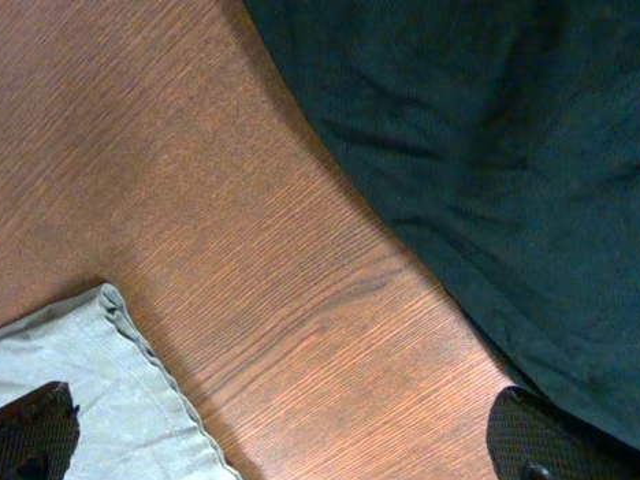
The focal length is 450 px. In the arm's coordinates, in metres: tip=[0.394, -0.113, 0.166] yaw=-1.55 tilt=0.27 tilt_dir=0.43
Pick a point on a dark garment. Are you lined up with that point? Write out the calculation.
Dark garment: pixel (514, 116)
Where the gripper would land: (316, 251)
Offset right in the image ≈ 0.107 m
Offset up in the image ≈ 0.077 m
Image right, in the arm's axes = (cos(yaw), sin(yaw)) = (cos(-1.55), sin(-1.55)) = (0.021, -1.000)
Image up, in the arm's axes = (-sin(yaw), cos(yaw)) = (1.000, 0.021)
Move = offset right · image right + offset up · image up = 0.107 · (0.021, -1.000) + 0.077 · (1.000, 0.021) = (0.079, -0.105) m
Target = tip + move = (0.394, -0.113) + (0.079, -0.105) = (0.473, -0.218) m
Length of the move = √(0.079² + (-0.105)²) = 0.131 m
Lined up (within 0.02 m)? 0.131 ≥ 0.02, so no
